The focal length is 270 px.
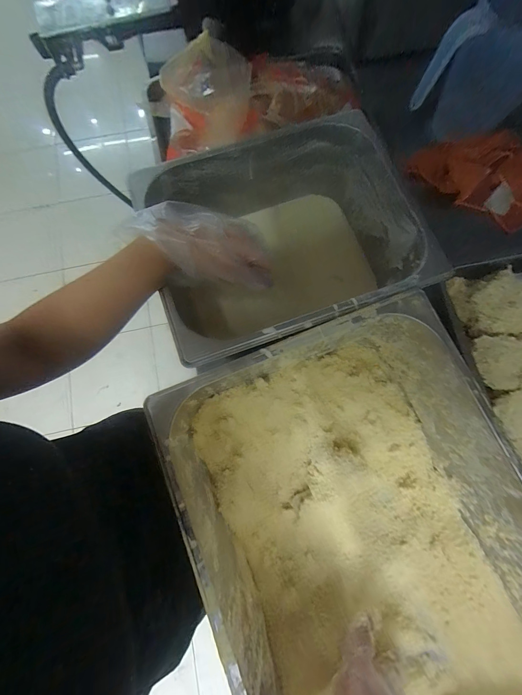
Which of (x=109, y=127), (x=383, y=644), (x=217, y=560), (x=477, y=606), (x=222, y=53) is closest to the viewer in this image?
(x=217, y=560)

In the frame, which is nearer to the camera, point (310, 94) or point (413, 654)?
point (413, 654)

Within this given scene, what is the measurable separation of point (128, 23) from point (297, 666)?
976 millimetres

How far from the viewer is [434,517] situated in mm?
367

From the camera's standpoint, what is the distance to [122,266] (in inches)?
11.20

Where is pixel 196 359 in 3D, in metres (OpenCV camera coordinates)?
(-0.067, 0.013, 0.287)

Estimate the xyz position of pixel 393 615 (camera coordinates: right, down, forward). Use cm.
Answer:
(16.4, 33.1, 33.9)

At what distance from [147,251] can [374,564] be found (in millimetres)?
462

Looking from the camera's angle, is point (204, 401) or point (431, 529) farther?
point (431, 529)

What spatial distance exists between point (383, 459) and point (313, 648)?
225mm

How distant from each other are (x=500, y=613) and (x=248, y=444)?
36.8cm

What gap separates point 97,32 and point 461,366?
0.845 meters

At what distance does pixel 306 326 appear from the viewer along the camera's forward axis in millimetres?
296

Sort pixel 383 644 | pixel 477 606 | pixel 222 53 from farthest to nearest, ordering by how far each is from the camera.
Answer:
pixel 222 53, pixel 477 606, pixel 383 644

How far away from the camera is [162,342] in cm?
130.3

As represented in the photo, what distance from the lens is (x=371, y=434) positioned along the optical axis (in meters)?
0.378

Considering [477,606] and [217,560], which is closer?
[217,560]

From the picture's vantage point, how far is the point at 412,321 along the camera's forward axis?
29.9 cm

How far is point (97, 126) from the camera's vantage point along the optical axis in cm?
187.8

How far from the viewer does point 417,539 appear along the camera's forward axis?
1.188 feet

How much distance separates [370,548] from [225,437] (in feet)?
0.800

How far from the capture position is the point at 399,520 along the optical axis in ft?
1.222

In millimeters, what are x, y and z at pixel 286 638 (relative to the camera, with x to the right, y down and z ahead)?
(29, 327, 308)
